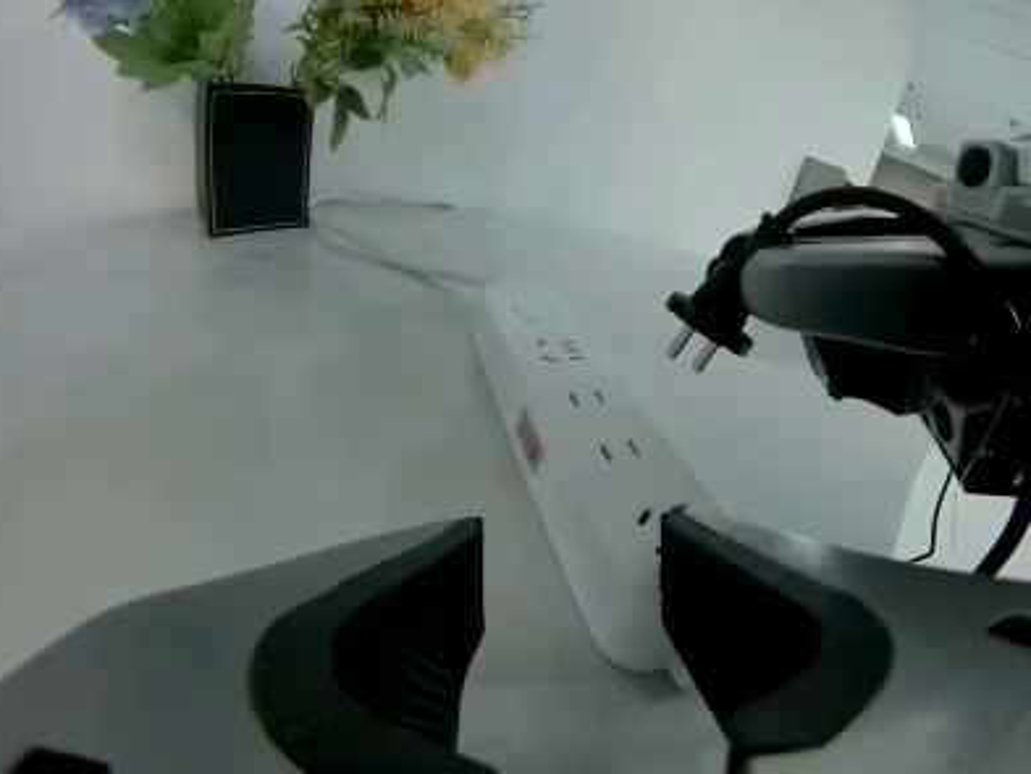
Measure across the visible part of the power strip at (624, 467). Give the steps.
Actual span ≈ 6.0 cm
Endpoints: (536, 506), (673, 446)
Span in pixels = sqrt((673 - 536)^2 + (506 - 446)^2) = 150 px
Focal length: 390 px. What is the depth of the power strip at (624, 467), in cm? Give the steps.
Depth = focal length * actual span / span in pixels = 390 * 6.0 / 150 = 15.6 cm
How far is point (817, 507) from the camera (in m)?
0.198
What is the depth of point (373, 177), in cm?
41.8
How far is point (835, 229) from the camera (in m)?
0.142
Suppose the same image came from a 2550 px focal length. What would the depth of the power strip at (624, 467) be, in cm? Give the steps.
Depth = focal length * actual span / span in pixels = 2550 * 6.0 / 150 = 102.0 cm
